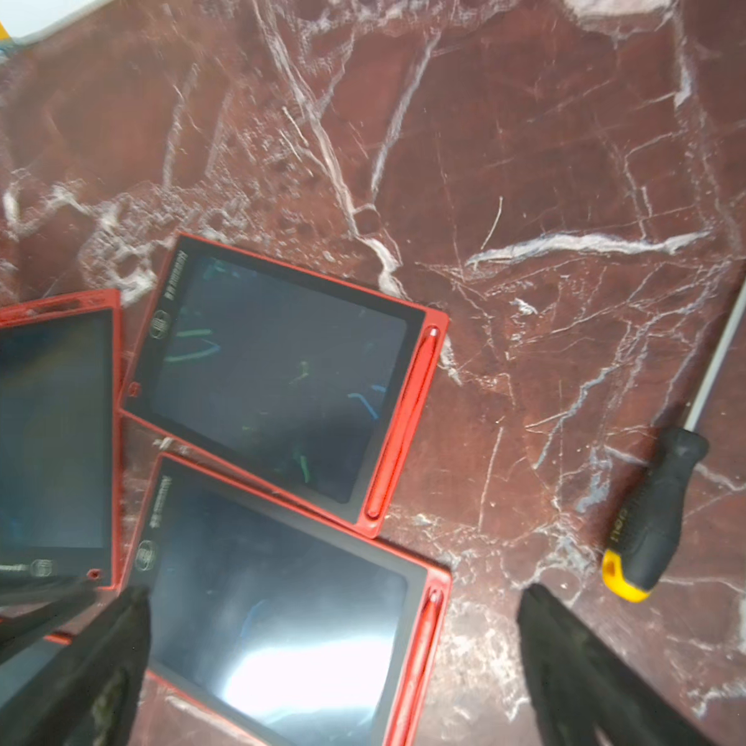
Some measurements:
**On which side, left or right, of the fingers is the screwdriver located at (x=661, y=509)? Tell me briefly.**
From what I can see, right.

**The screwdriver — depth? Tell me briefly.**
Depth: 21.2 centimetres.

